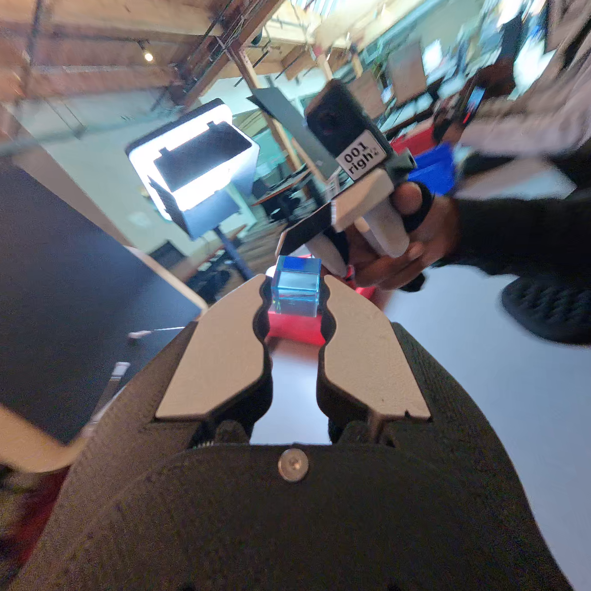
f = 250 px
In camera coordinates, the point at [151, 354] has a depth of 446 millimetres.
The depth of the point at [378, 326] is 92 millimetres.
The 3D distance between the point at [27, 476] and the point at [378, 326] comes to 3579 millimetres.
A string stretched from the point at [459, 51] to the point at [201, 357] would measure 4600 millimetres.
The point at [201, 357] lies at roughly 78 millimetres from the camera.
Of the point at [279, 19] and the point at [27, 476], the one farther from the camera is the point at [279, 19].
The z-distance from the camera to the point at [459, 51] is 2982 millimetres.
